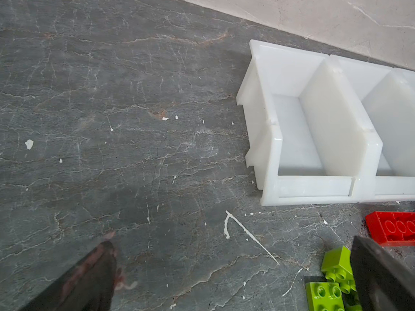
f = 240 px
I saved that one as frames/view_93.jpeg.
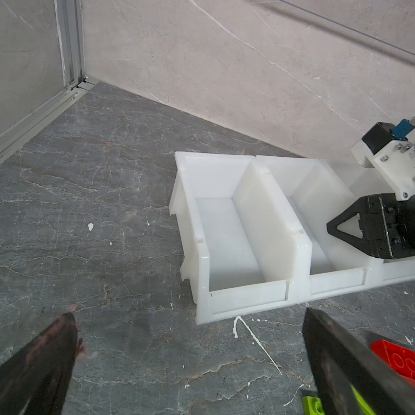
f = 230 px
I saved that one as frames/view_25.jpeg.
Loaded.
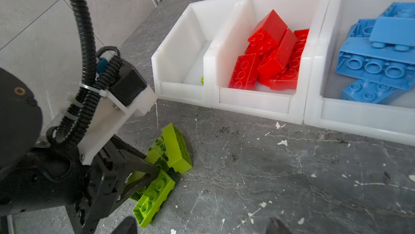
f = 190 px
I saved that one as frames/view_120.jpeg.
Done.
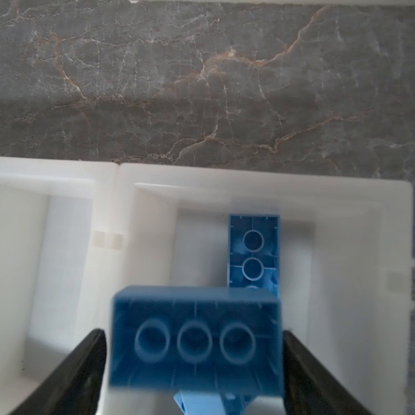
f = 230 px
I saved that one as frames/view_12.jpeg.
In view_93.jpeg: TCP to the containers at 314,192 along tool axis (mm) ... 133
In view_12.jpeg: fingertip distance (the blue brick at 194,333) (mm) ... 25
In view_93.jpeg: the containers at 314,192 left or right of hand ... right
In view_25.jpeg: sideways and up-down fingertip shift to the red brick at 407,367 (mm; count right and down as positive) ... 244, 192
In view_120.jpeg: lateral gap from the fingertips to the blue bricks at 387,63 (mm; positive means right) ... 180
